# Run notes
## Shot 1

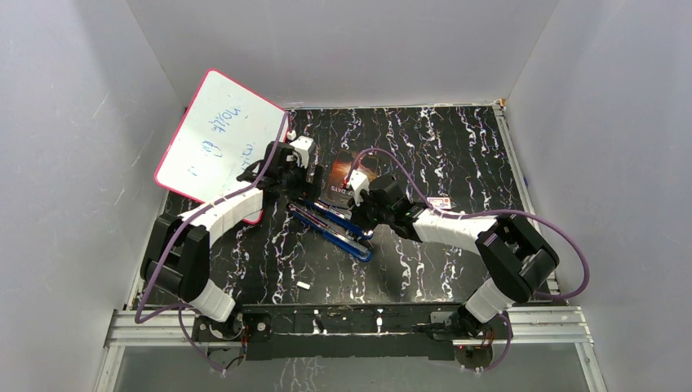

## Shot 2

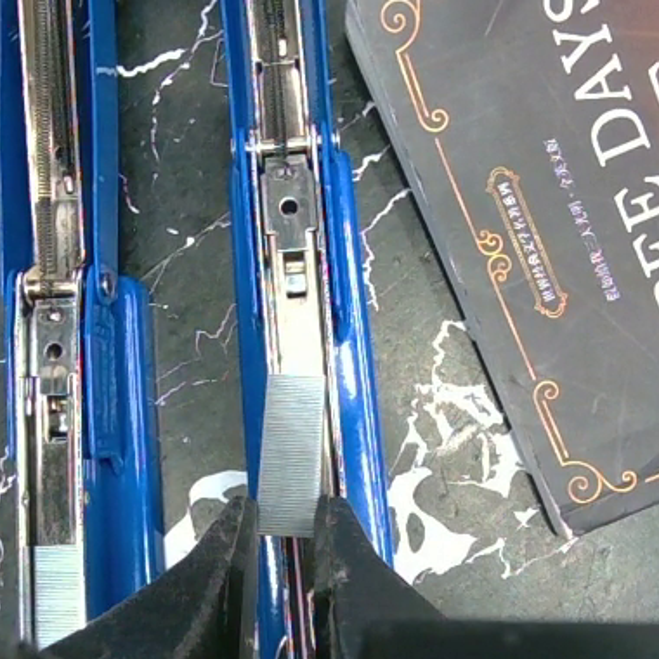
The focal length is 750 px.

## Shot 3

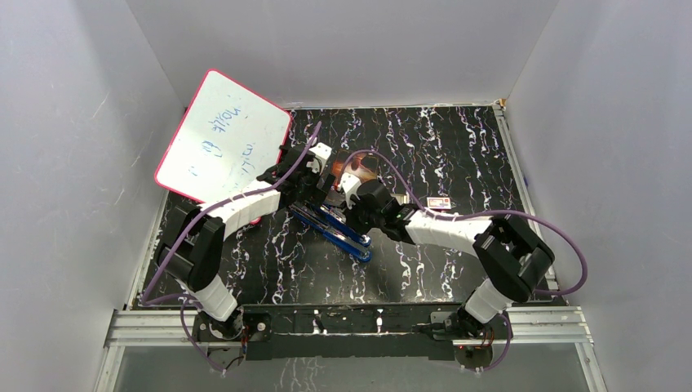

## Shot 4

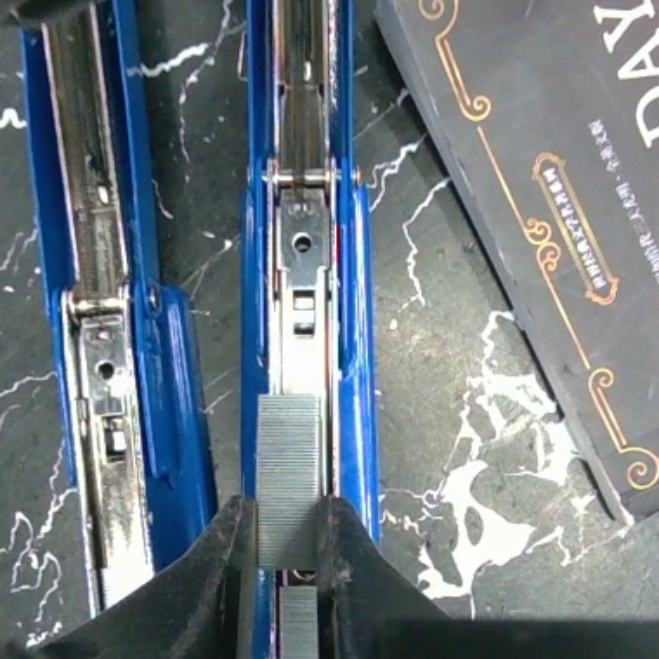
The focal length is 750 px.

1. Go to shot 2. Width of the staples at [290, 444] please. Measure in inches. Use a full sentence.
The estimated width of the staples at [290, 444] is 0.5 inches.
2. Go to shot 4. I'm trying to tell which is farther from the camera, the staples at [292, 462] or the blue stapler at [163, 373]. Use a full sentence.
Between the staples at [292, 462] and the blue stapler at [163, 373], the one lying at greater depth is the blue stapler.
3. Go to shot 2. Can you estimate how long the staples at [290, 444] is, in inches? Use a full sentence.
The estimate for the length of the staples at [290, 444] is 1.2 inches.
